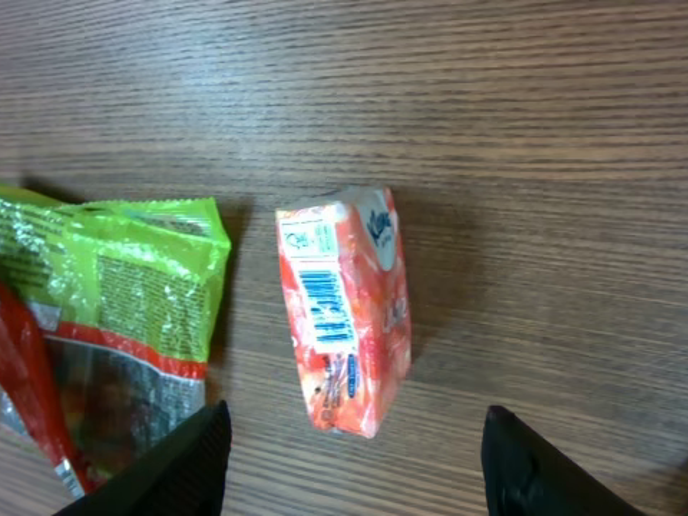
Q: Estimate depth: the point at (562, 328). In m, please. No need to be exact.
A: 0.16 metres
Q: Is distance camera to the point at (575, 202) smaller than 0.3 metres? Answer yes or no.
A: yes
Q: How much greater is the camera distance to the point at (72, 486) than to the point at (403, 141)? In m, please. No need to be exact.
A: 0.05 metres
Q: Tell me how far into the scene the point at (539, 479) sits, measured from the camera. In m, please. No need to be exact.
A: 0.07 metres
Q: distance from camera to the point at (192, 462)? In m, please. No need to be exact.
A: 0.08 metres
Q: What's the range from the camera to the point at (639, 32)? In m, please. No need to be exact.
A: 0.14 metres
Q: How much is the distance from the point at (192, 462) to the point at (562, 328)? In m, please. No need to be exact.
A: 0.13 metres
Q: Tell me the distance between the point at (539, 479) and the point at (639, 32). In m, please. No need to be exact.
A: 0.14 metres
